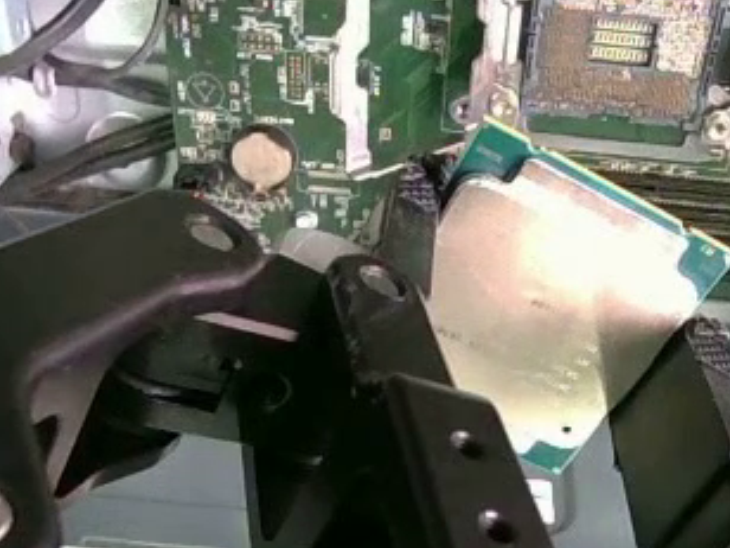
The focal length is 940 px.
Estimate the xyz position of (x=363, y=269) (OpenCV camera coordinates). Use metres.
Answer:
(0.000, 0.000, 0.118)

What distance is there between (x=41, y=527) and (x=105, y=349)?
0.03m

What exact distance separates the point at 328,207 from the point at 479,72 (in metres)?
0.08

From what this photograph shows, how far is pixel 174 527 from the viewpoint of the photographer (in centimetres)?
22.9

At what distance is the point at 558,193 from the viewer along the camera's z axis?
0.14m

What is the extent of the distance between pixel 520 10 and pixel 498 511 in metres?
0.23

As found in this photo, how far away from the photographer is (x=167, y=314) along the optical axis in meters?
0.10

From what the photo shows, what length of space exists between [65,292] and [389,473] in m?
0.04

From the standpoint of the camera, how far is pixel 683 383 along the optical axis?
0.14m

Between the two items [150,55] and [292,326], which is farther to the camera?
[150,55]

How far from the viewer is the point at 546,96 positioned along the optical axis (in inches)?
11.82

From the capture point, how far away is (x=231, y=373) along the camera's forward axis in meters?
0.11

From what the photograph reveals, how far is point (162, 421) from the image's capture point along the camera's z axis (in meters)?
0.11

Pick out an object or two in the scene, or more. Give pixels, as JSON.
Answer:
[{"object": "cpu cover", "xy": [363, 55]}]

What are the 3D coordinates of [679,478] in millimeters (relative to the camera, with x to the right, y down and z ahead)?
(45, 29, 129)

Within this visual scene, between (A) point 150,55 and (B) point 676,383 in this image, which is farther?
(A) point 150,55

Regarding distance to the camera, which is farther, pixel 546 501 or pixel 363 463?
pixel 546 501

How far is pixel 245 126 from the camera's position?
1.058 ft
